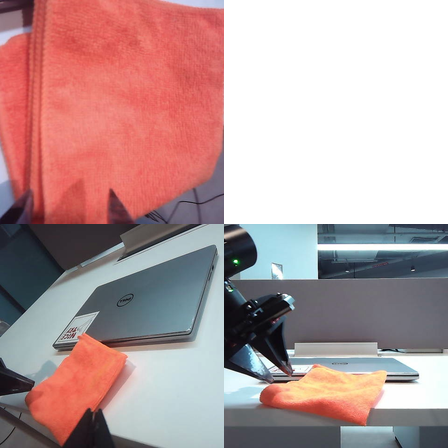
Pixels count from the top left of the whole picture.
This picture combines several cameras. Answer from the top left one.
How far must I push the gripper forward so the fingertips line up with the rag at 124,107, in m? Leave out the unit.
0.067

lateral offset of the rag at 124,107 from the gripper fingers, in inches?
right: 1.3

